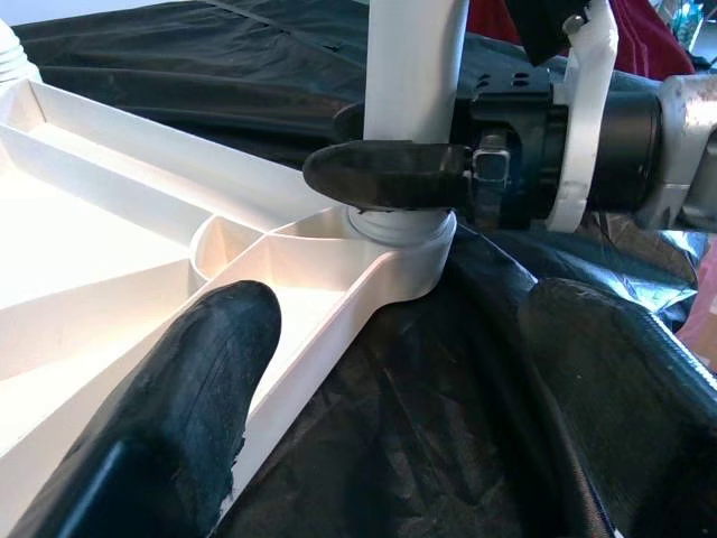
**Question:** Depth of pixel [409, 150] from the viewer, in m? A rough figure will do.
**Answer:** Roughly 0.17 metres.

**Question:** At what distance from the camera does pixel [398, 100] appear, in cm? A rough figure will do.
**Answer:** Depth: 18 centimetres.

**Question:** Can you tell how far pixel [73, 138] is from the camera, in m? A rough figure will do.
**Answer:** Roughly 0.30 metres from the viewpoint.

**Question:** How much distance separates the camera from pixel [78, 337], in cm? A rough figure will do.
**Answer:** Somewhere near 17 centimetres.

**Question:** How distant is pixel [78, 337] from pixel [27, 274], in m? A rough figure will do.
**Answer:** Just about 0.07 metres.

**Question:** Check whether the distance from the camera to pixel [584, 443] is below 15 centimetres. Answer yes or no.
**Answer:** Yes.

